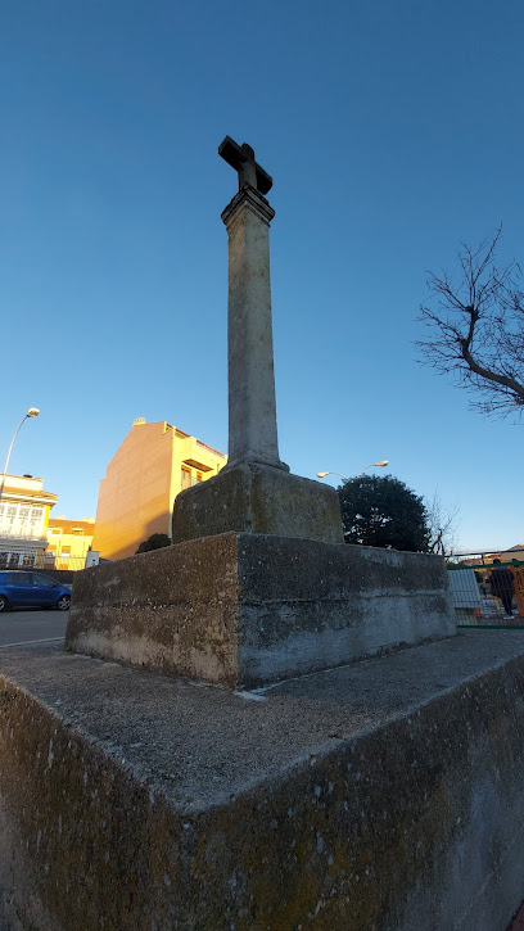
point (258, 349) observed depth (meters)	4.21
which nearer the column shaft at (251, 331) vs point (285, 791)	point (285, 791)
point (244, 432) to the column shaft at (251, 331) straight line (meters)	0.89
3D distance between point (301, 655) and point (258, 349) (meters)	2.48
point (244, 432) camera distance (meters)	3.98
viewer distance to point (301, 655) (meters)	2.80
